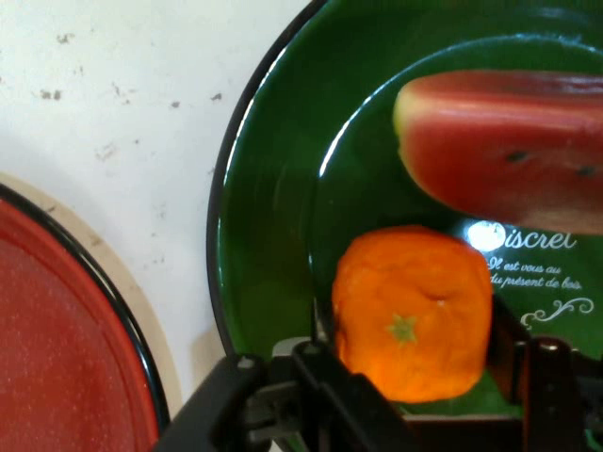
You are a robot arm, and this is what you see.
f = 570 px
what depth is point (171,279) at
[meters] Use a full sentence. The range from the camera to point (171,279) is 0.242 meters.
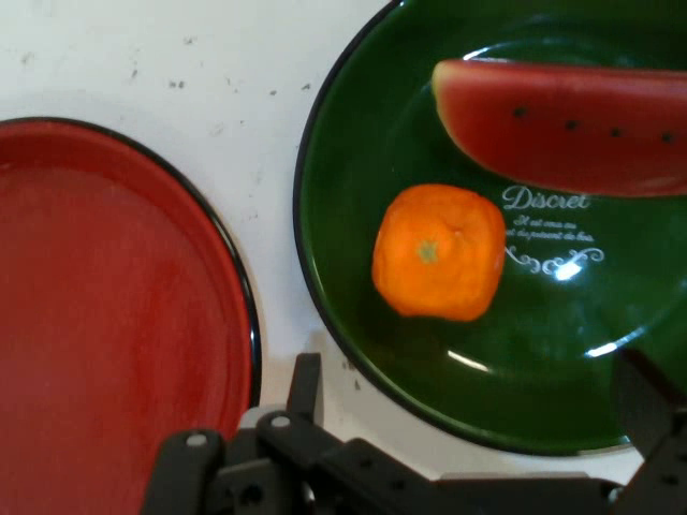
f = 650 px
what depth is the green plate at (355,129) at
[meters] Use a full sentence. The range from the camera to the green plate at (355,129) is 0.320 meters.
